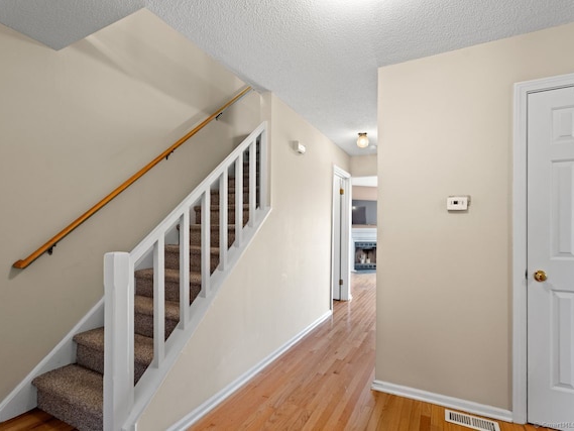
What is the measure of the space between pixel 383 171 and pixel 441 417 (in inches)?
65.8

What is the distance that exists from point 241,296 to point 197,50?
2667 millimetres

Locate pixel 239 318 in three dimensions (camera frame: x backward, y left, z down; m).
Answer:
(-2.32, 0.36, 0.78)

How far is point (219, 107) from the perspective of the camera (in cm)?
359

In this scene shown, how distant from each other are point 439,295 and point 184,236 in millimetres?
1731

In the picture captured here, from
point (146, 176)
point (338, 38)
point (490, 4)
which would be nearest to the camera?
point (490, 4)

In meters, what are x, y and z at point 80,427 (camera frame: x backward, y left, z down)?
(-1.73, 1.15, 1.18)

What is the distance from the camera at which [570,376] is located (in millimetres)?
1716

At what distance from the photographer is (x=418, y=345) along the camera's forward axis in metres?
2.12

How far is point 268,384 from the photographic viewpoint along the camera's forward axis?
2.36 m

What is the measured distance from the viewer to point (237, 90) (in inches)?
152

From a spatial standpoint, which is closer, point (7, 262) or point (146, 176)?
point (7, 262)

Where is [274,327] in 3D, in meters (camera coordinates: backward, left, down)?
(-2.84, 0.11, 1.04)

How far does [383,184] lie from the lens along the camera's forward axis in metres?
2.26

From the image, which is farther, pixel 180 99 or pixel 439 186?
pixel 180 99

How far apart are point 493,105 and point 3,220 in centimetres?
312

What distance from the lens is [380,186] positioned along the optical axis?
2.27m

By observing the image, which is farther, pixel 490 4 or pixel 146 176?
pixel 146 176

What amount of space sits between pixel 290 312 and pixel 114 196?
6.32 feet

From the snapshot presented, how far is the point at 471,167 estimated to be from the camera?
1990mm

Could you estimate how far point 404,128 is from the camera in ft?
7.24

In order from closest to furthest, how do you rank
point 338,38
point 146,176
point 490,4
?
point 490,4, point 338,38, point 146,176

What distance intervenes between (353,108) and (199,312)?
93.2 inches
